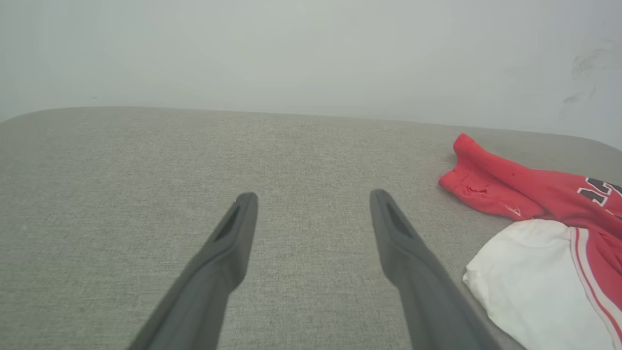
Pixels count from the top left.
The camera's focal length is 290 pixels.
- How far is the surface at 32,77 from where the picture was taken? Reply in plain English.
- 56.7 centimetres from the camera.
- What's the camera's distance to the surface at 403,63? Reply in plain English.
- It's roughly 59.0 centimetres from the lens.
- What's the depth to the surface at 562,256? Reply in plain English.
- I'd say 23.7 centimetres.
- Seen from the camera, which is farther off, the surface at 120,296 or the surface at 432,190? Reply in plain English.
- The surface at 432,190 is deeper.
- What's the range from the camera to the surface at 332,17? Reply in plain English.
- About 53.1 centimetres from the camera.
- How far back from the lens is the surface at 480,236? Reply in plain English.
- About 26.4 centimetres.
